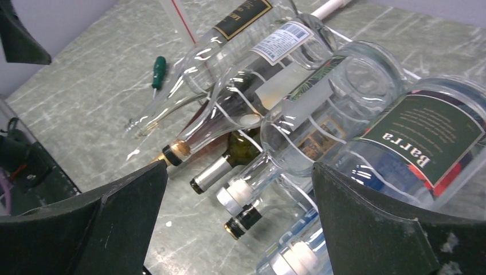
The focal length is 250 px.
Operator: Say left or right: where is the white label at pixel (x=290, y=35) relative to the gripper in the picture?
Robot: right
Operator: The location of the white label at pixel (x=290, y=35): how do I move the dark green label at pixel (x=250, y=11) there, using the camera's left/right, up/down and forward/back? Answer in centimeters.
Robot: right 4.8 centimeters, then down 5.1 centimeters, then back 4.1 centimeters
